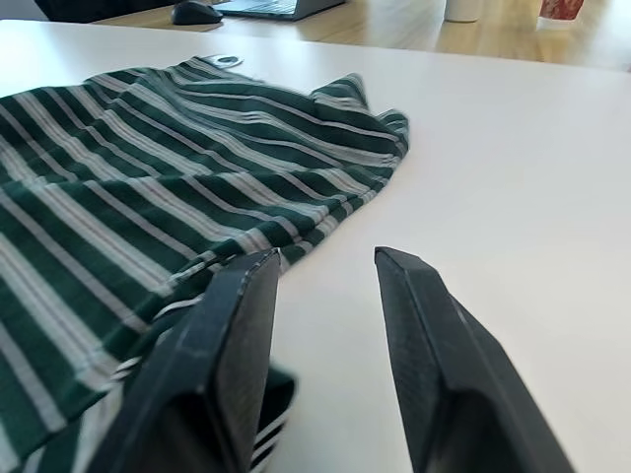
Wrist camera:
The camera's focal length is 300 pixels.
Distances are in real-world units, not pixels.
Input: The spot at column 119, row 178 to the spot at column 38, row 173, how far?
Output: About 69 mm
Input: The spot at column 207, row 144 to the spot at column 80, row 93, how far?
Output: About 152 mm
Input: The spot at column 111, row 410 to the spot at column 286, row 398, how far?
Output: About 65 mm
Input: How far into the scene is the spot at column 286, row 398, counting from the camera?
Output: About 108 mm
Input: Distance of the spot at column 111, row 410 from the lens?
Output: About 110 mm
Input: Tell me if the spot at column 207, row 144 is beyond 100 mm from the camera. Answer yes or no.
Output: Yes
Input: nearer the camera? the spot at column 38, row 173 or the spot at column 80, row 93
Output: The spot at column 38, row 173
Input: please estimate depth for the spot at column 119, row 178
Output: About 205 mm
